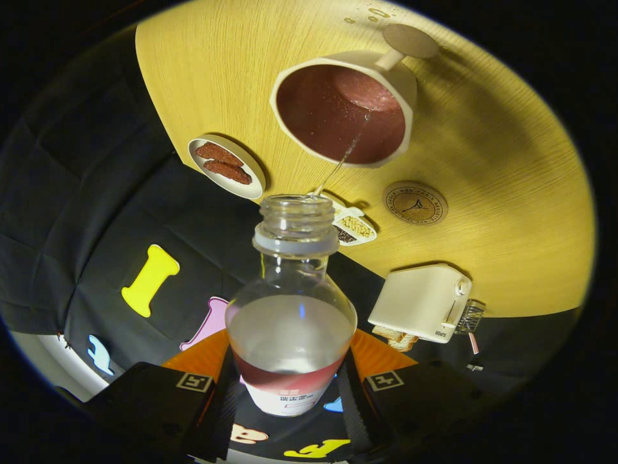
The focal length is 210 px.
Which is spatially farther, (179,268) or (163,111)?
(179,268)

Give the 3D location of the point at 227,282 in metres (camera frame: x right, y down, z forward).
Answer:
(-0.259, 0.185, 0.622)

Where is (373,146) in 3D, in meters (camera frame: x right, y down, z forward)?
(0.050, -0.074, 0.143)

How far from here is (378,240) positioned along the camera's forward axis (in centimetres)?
44.3

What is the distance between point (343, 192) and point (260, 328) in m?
0.300

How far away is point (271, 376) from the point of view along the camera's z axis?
7.6 centimetres

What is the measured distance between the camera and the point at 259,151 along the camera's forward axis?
0.342 meters

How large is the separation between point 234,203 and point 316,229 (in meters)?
0.691

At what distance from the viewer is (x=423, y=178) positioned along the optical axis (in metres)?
0.226

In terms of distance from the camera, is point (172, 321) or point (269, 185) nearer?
point (269, 185)

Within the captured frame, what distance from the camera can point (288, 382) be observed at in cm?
7.7

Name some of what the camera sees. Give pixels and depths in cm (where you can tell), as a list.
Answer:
- desk [492,161]
- cup [342,106]: 15.8 cm
- coaster [415,202]: 26.6 cm
- bottle [291,323]: 7.9 cm

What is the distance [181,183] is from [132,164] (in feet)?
0.869

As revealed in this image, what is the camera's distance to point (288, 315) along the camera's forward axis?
3.17 inches

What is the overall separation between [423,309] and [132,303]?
0.906 metres

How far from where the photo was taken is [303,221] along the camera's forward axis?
7.9 cm

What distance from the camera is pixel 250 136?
0.309 metres
